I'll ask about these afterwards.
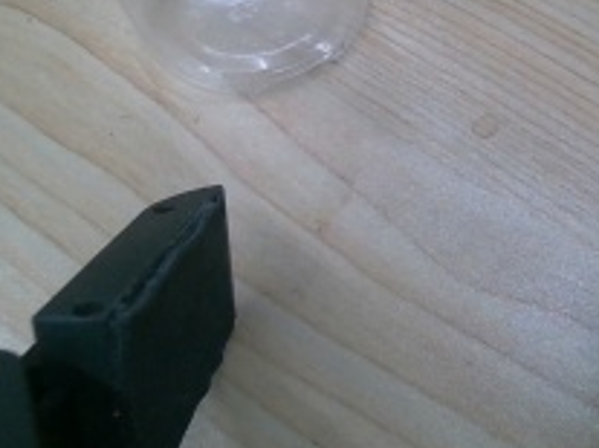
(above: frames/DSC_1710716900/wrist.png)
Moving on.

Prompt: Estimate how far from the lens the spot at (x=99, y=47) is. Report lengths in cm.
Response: 14 centimetres

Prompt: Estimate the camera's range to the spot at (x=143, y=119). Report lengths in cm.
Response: 13 centimetres

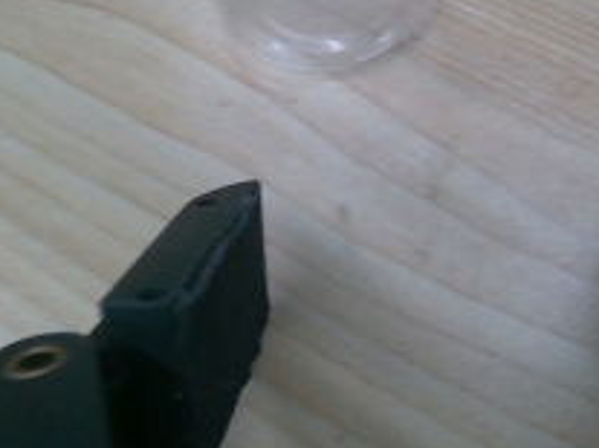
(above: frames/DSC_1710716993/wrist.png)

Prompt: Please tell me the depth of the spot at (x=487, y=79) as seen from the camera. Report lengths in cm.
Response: 12 centimetres

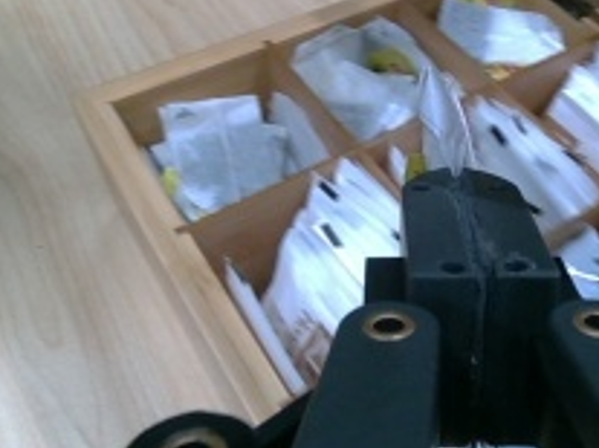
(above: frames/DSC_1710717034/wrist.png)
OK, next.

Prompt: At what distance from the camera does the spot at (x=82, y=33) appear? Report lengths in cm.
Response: 38 centimetres

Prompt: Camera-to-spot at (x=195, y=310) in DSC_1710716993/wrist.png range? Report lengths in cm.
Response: 7 centimetres

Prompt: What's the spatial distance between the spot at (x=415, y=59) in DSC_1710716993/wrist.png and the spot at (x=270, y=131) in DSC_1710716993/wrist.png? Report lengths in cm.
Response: 3 centimetres

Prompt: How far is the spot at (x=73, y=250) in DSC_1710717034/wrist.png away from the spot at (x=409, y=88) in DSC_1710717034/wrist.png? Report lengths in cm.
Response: 17 centimetres

